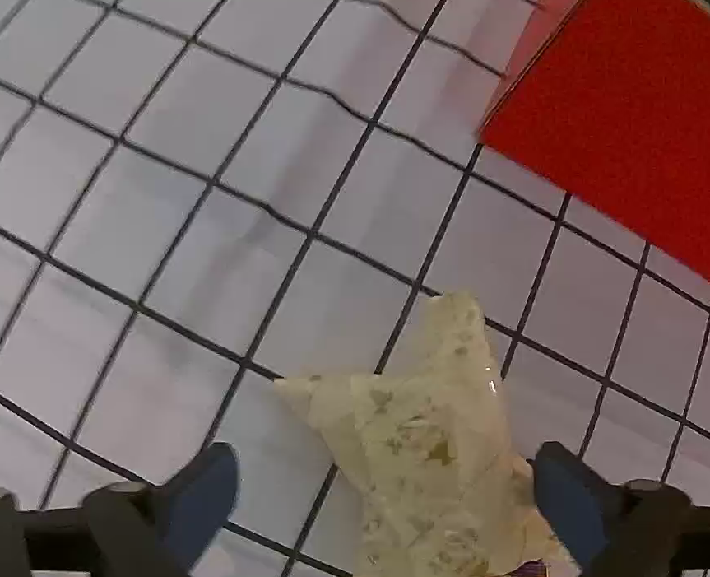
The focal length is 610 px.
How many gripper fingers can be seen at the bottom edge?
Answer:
Two
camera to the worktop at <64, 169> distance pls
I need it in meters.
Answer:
about 0.190 m
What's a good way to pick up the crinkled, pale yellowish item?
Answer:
Grip it gently, without squeezing hard
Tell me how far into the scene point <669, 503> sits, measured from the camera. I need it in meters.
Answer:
about 0.086 m
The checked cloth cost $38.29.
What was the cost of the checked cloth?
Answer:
$38.29
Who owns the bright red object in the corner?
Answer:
The photo doesn't show who owns it, so I can't tell.
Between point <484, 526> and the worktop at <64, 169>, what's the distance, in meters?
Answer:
about 0.171 m
